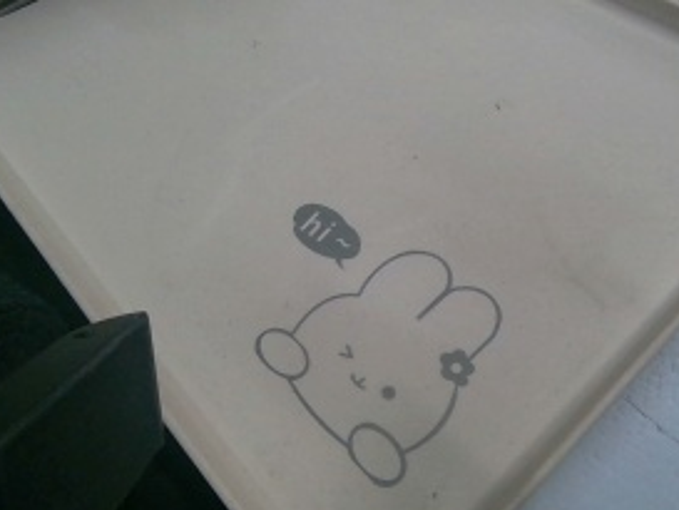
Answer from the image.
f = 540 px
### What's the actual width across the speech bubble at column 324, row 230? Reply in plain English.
Best guess: 1.8 centimetres.

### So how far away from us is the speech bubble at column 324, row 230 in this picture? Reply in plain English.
Maybe 20.8 centimetres.

